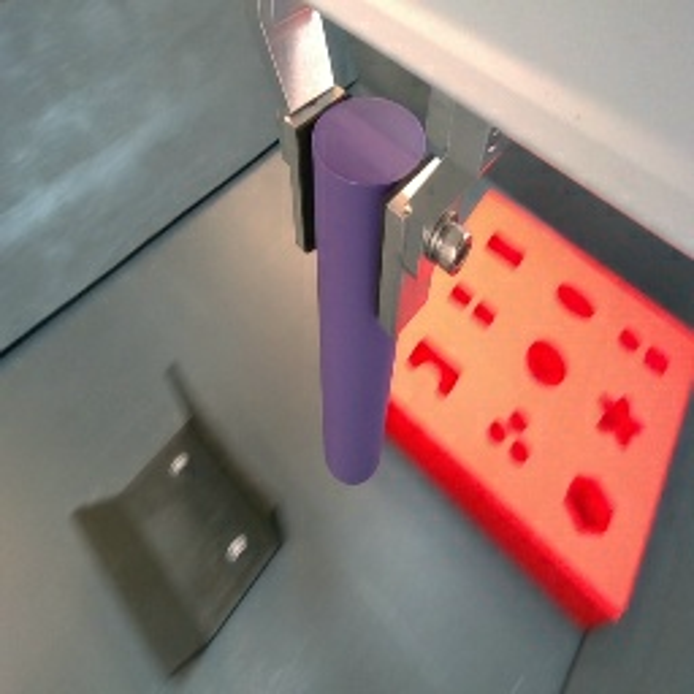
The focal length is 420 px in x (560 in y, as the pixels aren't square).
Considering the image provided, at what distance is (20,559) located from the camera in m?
0.333

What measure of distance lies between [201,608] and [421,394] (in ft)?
0.698

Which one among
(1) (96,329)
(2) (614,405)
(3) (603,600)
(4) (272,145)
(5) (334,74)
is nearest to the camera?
(3) (603,600)

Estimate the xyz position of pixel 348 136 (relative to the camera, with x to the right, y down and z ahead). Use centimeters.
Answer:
(0.3, -4.8, 12.8)

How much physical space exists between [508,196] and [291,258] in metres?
0.277

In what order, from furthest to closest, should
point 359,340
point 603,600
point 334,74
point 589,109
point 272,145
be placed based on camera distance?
point 334,74 > point 272,145 > point 603,600 > point 359,340 > point 589,109

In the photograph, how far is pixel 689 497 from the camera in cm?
34.7

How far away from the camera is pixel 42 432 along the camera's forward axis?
0.377 metres

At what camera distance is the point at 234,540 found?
1.113 ft

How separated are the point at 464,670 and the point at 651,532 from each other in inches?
7.10

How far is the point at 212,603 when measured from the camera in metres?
0.320

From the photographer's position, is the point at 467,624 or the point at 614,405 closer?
the point at 467,624

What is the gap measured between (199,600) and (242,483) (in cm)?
7.6

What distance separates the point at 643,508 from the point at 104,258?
525 millimetres

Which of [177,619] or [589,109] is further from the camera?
[177,619]

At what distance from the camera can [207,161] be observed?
502mm

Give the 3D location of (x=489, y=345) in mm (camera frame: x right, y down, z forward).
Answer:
(134, -1, 378)

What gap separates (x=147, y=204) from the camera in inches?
18.37

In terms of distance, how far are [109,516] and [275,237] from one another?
0.890 ft

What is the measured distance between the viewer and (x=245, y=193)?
513 mm

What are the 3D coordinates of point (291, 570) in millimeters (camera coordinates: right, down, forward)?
(-38, 135, 339)

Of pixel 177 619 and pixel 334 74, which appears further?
pixel 334 74

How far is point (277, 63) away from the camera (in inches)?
4.99
